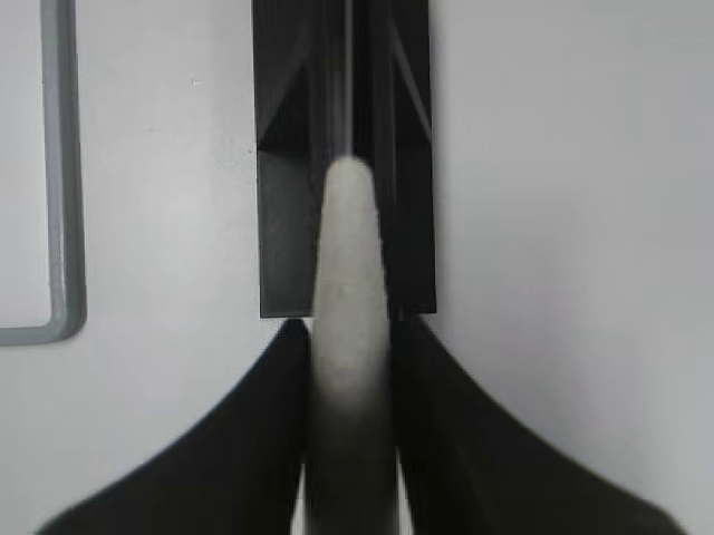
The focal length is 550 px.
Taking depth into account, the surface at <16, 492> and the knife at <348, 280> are 22 centimeters apart.
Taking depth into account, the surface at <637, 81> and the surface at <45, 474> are 32 centimeters apart.
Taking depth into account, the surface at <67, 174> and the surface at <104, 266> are 4 centimeters apart.
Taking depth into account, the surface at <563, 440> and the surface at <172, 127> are 23 centimeters apart.
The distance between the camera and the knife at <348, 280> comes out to 11 centimeters.
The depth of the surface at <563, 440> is 26 centimeters.
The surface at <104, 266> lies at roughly 24 centimeters from the camera.
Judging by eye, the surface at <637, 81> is 26 centimeters from the camera.
